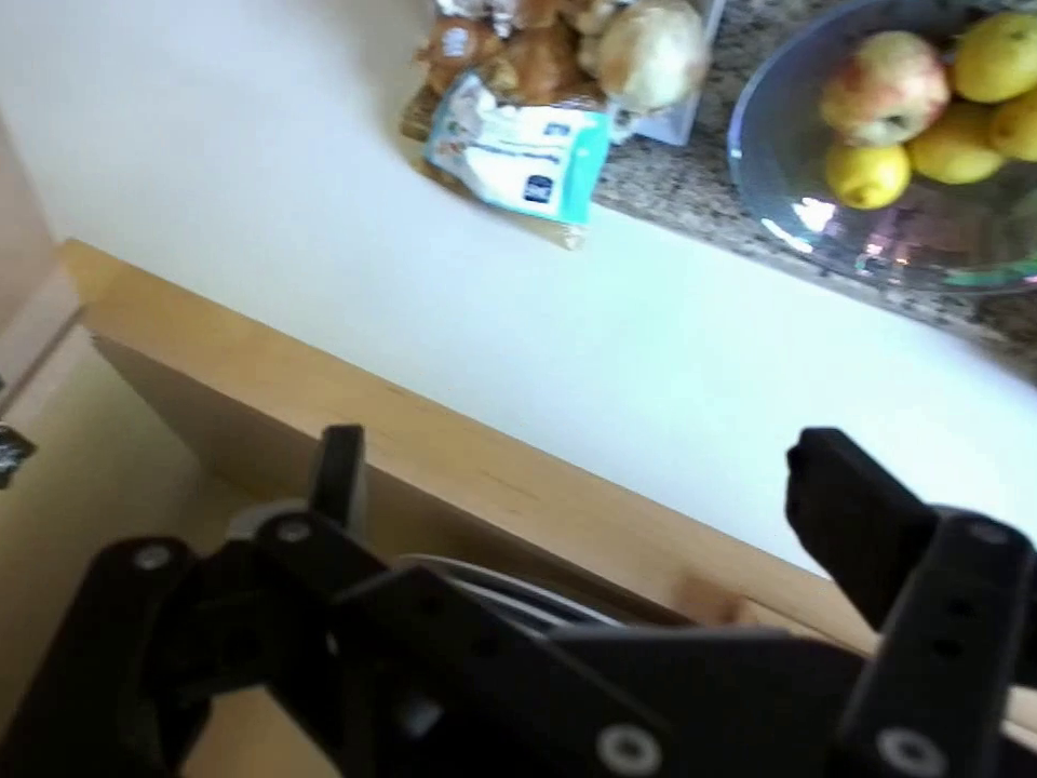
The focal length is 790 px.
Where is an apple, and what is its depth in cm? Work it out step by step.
Position in the image: (887, 93)
Endpoints: (847, 57), (926, 127)
Span in the image = sqrt((926 - 847)^2 + (127 - 57)^2) = 106 px
Real span ≈ 8.2 cm
Depth = focal length * real span / span in the image = 790 * 8.2 / 106 = 61.1 cm
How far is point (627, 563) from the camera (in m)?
0.343
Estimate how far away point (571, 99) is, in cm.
71.4
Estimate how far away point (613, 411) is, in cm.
72.8
